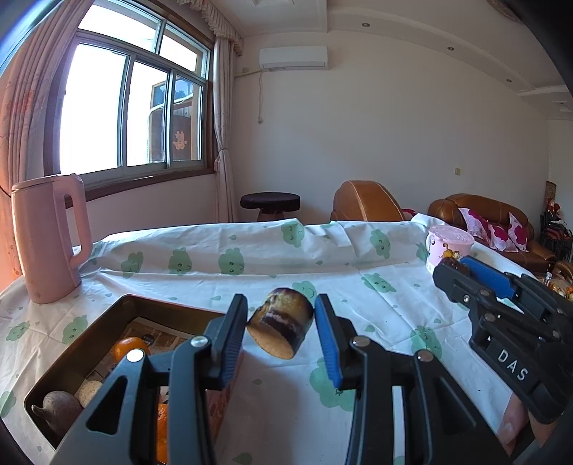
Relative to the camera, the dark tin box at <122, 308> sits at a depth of 19.9 cm.
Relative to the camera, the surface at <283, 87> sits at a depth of 204.8 cm.
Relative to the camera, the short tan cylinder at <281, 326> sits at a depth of 10.4 cm.
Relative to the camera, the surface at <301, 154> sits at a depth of 229.7 cm.
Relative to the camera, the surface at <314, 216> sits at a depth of 250.9 cm.
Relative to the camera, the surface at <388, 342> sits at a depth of 20.6 cm.
